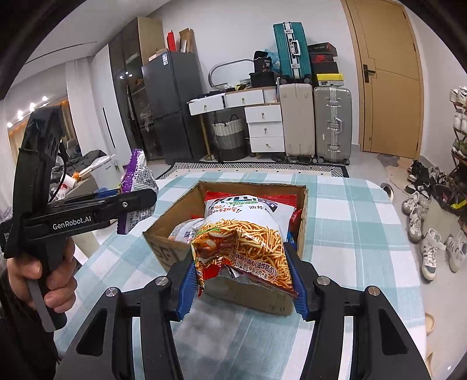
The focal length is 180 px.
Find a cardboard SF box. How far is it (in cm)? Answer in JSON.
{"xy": [252, 296], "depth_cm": 20.4}
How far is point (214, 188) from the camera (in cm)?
34.7
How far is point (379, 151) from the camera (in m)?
1.892
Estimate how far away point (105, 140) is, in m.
2.877
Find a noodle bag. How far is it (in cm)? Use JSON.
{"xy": [242, 234], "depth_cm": 9.6}
